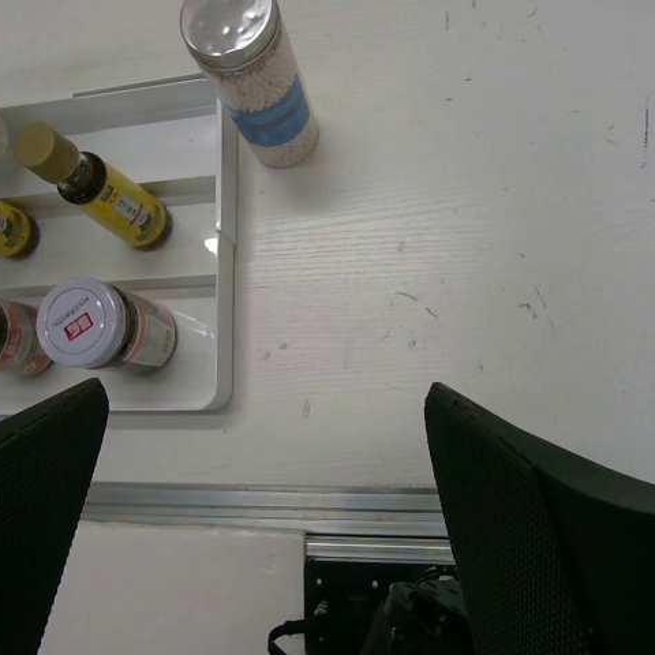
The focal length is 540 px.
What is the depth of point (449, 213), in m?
0.404
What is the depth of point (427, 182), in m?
0.412
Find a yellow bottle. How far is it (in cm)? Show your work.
Location: (88, 183)
Edges: (79, 206), (108, 163)
Size in pixels = √((108 − 79)² + (206 − 163)²) = 52 px
Actual size ≈ 3.5 cm
Distance from the camera = focal length × actual size ÷ size in pixels = 540 × 3.5 ÷ 52 = 36.3 cm
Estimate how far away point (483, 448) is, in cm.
10.3
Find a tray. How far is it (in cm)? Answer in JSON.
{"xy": [164, 133], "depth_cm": 46.5}
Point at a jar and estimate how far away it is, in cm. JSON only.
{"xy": [93, 324], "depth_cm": 34.8}
